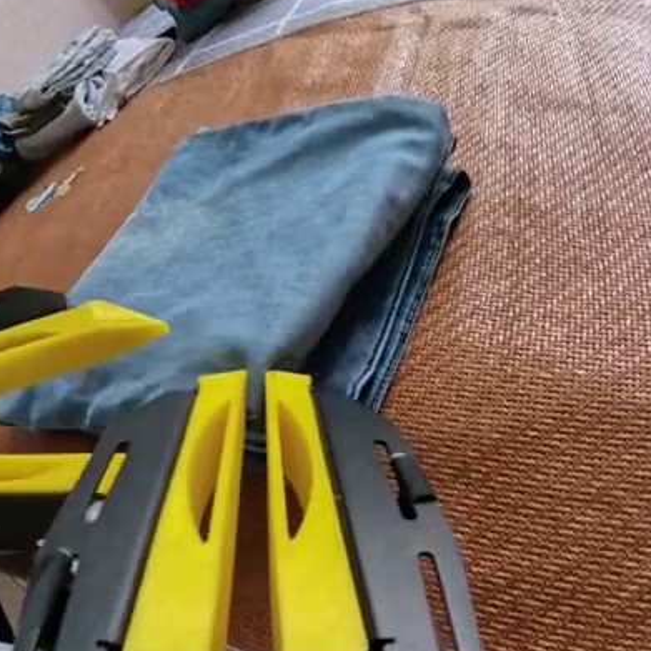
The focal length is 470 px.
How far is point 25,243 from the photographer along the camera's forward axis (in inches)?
31.16

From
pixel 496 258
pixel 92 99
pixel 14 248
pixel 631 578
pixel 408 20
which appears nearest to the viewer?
pixel 631 578

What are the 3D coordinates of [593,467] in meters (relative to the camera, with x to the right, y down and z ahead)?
(0.154, 0.075, 0.237)

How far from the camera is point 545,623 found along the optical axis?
0.671 ft

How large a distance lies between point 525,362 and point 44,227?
0.85 metres

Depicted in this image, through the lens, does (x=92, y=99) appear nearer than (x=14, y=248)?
No

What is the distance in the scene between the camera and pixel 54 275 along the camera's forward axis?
0.65 meters

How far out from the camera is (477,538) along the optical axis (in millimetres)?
245

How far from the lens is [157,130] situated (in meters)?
0.78

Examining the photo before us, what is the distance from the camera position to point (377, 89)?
551 mm

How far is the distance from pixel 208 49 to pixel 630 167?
2.975 ft

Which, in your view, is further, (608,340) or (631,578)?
(608,340)

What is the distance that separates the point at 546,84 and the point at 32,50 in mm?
2243

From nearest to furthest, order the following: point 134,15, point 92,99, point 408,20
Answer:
point 408,20 → point 92,99 → point 134,15

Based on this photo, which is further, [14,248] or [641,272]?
[14,248]

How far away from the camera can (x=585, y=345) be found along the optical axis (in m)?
0.28

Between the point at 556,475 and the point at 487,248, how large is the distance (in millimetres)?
180

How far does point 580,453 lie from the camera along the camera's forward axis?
24.4 centimetres

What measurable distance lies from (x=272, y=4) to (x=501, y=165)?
87.0 cm

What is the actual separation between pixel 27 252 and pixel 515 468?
0.86 metres

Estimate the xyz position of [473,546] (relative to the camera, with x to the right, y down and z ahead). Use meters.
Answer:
(0.087, 0.123, 0.243)

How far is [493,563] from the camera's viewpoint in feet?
0.77

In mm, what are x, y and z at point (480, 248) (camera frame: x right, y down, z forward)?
(120, -61, 358)
